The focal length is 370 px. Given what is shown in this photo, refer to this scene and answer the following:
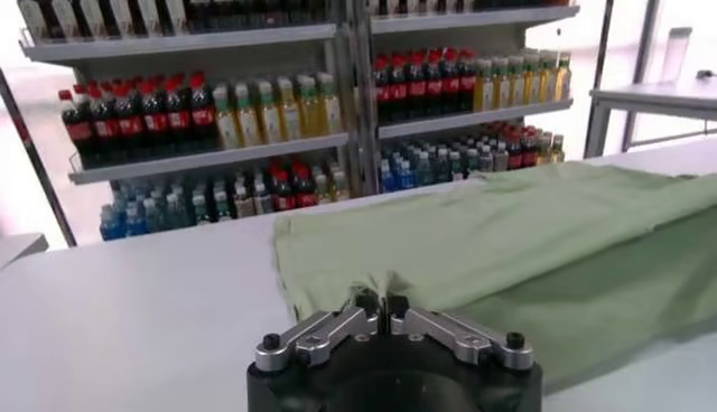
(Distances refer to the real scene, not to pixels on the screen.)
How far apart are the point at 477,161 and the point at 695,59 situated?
2059mm

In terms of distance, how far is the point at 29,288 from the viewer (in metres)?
0.399

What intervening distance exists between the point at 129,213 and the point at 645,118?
3020 millimetres

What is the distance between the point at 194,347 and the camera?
306 mm

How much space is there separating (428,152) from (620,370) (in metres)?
1.312

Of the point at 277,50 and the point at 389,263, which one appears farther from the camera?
the point at 277,50

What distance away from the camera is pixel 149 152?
3.929 feet

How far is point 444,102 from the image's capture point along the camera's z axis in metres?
1.428

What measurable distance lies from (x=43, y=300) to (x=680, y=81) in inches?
76.43

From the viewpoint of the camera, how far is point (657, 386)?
0.241 meters

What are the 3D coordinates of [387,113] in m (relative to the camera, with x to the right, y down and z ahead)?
(0.106, -0.367, 1.380)

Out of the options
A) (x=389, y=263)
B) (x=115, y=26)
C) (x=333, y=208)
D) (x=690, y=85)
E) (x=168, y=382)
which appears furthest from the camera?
(x=690, y=85)

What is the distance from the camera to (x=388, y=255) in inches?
15.25

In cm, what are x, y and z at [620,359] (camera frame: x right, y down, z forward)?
(18.7, 10.6, 26.2)

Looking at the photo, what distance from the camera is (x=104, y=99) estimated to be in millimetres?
1119

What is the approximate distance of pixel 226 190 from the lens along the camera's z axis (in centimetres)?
137.7

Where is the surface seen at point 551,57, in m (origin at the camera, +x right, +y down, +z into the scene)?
(0.777, -0.621, 1.475)

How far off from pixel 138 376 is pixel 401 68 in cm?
128.3

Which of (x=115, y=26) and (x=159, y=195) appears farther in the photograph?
(x=159, y=195)

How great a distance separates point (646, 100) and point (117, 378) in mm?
1551

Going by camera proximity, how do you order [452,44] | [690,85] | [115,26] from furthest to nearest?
[452,44] → [690,85] → [115,26]

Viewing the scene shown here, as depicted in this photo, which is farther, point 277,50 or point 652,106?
point 277,50

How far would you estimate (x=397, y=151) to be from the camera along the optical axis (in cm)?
160.3
